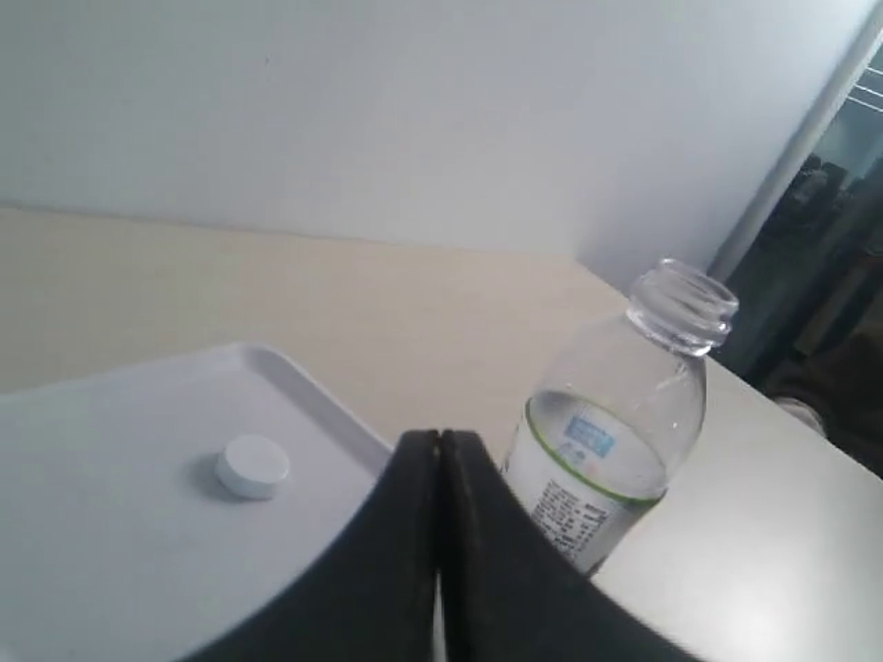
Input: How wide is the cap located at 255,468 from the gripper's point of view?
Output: 3.8 centimetres
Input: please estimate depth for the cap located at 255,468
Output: 38.3 centimetres
